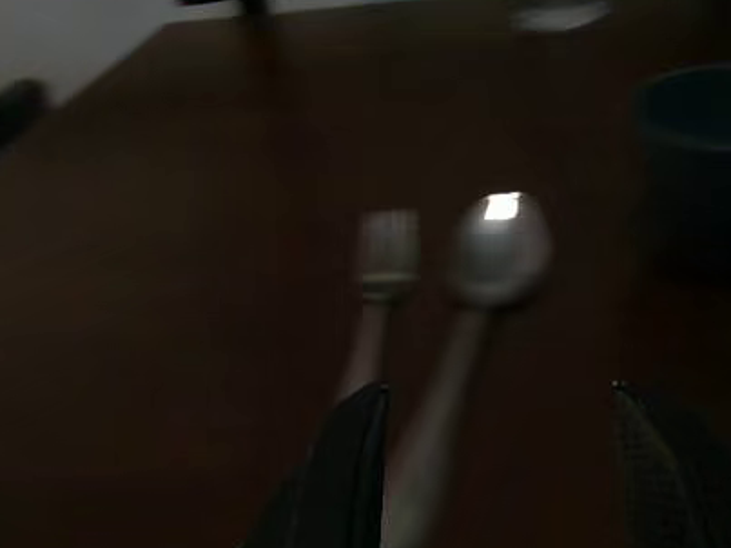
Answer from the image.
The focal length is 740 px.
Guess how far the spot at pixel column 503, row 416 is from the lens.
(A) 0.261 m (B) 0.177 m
(A) 0.261 m
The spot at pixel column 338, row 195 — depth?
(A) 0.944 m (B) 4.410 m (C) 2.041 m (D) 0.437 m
(D) 0.437 m
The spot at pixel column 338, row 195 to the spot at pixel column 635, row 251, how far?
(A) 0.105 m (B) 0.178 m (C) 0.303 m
(B) 0.178 m
